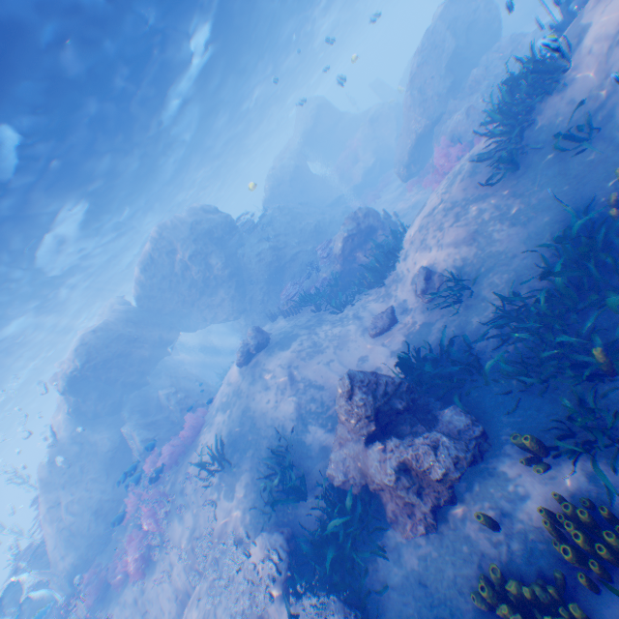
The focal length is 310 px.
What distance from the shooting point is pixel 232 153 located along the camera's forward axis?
110 ft

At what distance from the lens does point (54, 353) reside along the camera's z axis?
3150 cm

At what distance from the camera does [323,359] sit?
36.5ft

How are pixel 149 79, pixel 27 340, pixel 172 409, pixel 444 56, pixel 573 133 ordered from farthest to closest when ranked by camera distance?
pixel 27 340 > pixel 444 56 > pixel 172 409 > pixel 149 79 > pixel 573 133

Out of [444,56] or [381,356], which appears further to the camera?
[444,56]

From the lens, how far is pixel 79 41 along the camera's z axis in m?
8.88

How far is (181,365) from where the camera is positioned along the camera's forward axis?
23.3 meters

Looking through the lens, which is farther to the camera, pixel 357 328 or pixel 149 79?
pixel 149 79

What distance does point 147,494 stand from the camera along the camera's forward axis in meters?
11.5

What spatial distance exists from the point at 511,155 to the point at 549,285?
3.99m

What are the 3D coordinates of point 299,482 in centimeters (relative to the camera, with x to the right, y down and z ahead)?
(-27, 451, 809)

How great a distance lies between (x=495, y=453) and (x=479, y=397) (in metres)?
1.23

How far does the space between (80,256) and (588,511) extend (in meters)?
24.8

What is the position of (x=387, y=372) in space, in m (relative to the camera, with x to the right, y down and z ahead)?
(2.32, 1.88, 9.20)

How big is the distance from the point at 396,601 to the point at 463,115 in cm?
1731

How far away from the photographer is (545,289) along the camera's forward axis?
19.9 ft

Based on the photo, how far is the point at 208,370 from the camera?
29.1 metres

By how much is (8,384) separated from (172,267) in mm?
20781

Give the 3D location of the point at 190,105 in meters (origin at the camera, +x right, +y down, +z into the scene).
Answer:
(-6.72, -11.46, 17.42)

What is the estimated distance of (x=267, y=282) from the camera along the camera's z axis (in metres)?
19.6

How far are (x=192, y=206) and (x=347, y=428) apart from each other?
17.8m

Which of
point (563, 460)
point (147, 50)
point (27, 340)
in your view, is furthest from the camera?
point (27, 340)

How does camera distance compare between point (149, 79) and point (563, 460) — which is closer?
point (563, 460)
